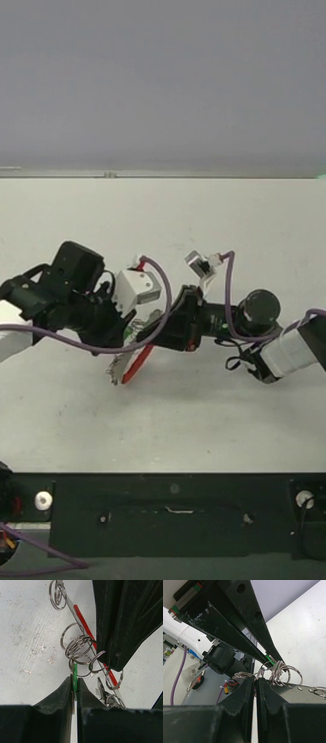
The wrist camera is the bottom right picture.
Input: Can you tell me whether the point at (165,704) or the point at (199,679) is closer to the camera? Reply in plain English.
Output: The point at (199,679) is closer.
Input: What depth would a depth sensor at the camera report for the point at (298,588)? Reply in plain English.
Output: 56.1 cm from the camera.
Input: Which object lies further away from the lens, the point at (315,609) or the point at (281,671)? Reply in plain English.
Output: Probably the point at (315,609).
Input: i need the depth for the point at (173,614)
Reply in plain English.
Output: It's about 11.5 cm away.
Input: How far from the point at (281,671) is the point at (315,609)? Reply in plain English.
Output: About 36.1 cm.
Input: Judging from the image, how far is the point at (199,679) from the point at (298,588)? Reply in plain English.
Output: Looks like 63.9 cm.
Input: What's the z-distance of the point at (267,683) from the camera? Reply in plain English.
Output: Estimated at 11.5 cm.
